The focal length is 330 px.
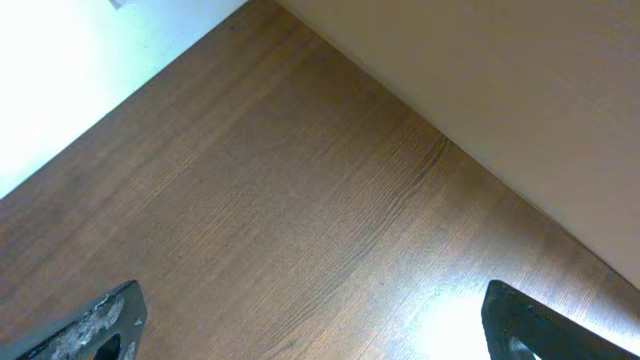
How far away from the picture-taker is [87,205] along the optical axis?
1.455 feet

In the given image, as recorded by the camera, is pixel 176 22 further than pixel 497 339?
Yes

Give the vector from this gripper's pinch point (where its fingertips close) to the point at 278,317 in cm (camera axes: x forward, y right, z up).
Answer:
(32.6, -5.0, -14.6)

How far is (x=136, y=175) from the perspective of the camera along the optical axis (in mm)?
460

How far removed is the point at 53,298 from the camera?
0.408 m

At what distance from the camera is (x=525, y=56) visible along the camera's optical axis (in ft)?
1.081

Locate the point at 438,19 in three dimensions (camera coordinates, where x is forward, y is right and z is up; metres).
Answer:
(0.370, 0.139, 0.183)

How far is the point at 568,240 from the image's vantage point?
18.78 inches

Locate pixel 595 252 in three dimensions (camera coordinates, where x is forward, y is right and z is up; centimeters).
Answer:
(47.0, 40.7, -10.8)

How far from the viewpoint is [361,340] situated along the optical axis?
42.0cm

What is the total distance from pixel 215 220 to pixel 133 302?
0.376 metres

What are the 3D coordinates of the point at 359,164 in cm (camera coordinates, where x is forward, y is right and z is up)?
(48.8, 6.4, 2.1)

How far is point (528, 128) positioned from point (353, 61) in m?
0.279

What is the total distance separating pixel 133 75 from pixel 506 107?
20.11 inches

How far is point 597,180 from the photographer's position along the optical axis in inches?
14.81

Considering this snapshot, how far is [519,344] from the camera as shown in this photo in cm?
7.1

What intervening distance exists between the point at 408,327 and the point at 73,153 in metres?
0.528

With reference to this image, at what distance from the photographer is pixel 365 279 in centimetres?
44.2

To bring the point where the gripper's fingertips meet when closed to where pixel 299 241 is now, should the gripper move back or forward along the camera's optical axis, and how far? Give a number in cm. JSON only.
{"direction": "forward", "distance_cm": 35.5}

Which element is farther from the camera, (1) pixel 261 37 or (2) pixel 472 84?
(1) pixel 261 37

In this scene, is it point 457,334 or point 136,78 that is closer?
point 457,334

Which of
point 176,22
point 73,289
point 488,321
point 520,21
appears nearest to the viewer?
point 488,321

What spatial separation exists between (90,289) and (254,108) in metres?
0.331

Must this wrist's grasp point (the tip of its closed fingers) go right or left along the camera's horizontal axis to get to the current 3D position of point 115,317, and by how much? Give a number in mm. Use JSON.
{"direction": "left", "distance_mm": 49}

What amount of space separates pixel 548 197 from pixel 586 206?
0.044 m

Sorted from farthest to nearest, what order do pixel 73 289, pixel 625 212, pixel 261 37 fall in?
pixel 261 37, pixel 73 289, pixel 625 212

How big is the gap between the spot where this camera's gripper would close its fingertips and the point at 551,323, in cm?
5.7
